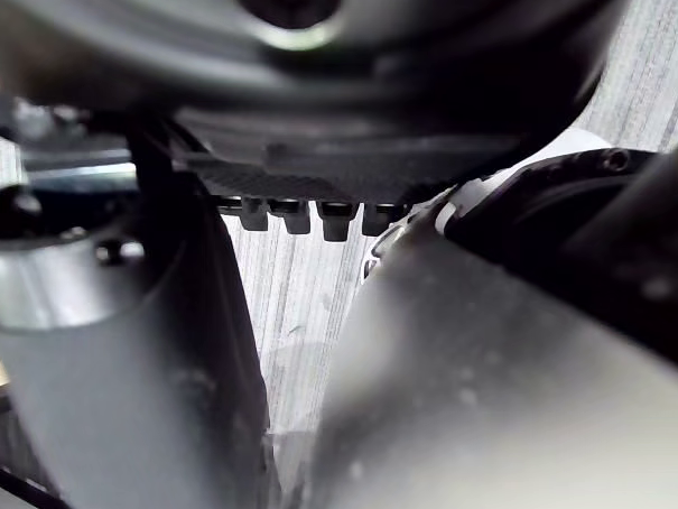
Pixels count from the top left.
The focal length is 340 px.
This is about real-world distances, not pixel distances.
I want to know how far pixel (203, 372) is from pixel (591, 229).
8.4 cm
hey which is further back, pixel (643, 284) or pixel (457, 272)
Pixel (457, 272)
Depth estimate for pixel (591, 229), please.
7.4 cm
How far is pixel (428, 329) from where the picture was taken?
7.7 cm
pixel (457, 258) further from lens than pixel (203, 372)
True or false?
True
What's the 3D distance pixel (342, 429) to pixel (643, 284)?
6.4 cm
